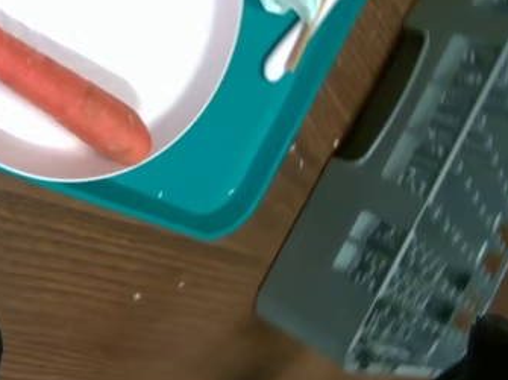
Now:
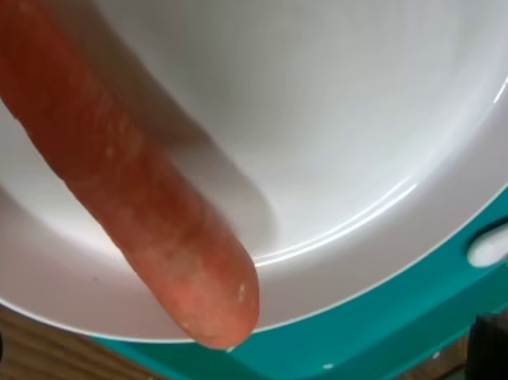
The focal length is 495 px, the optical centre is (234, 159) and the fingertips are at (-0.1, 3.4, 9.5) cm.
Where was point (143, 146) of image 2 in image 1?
[44, 56]
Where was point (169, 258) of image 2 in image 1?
[82, 108]
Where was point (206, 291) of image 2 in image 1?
[111, 120]
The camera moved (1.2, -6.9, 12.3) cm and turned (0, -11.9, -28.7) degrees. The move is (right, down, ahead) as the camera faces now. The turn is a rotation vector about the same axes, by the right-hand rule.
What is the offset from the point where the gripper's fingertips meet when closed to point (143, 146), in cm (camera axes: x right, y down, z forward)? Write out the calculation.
Same point in image 1: (44, 56)
Lens distortion: small
Corrected for the turn = (44, 56) rotated by (0, 11.9, 28.7) degrees = (219, 10)
Parallax in y = 10 - 146 = -136 px
Pixels from centre = 10 - 159 = -149 px
Depth = (focal length · move down - pixels from centre · move ahead) / parallax = (495 · (-6.9) - (-149) · 12.3) / (-136) = (-3415.5 - (-1832.7)) / (-136) = -1582.8 / (-136) = 11.6 cm
Right of the camera = (x - centre x) · depth / focal length = (143 - 234) · 11.6 / 495 = -2.1 cm
Down from the camera = (y - centre y) · depth / focal length = (146 - 159) · 11.6 / 495 = -0.3 cm
From the fingertips = (right, down, depth) - fingertips = (-2.1, -0.3, 11.6) - (-0.1, 3.4, 9.5) = (-2.0, -3.7, 2.1) cm
Would closing now pinch that exact spot? no
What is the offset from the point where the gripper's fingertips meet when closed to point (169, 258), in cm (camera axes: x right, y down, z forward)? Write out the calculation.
Same point in image 1: (82, 108)
Lens distortion: small
Corrected for the turn = (82, 108) rotated by (0, 11.9, 28.7) degrees = (226, 70)
Parallax in y = 70 - 258 = -188 px
Pixels from centre = 70 - 159 = -89 px
Depth = (focal length · move down - pixels from centre · move ahead) / parallax = (495 · (-6.9) - (-89) · 12.3) / (-188) = (-3415.5 - (-1094.7)) / (-188) = -2320.8 / (-188) = 12.3 cm
Right of the camera = (x - centre x) · depth / focal length = (169 - 234) · 12.3 / 495 = -1.6 cm
Down from the camera = (y - centre y) · depth / focal length = (258 - 159) · 12.3 / 495 = 2.5 cm
From the fingertips = (right, down, depth) - fingertips = (-1.6, 2.5, 12.3) - (-0.1, 3.4, 9.5) = (-1.5, -0.9, 2.8) cm
Would closing now pinch that exact spot? no
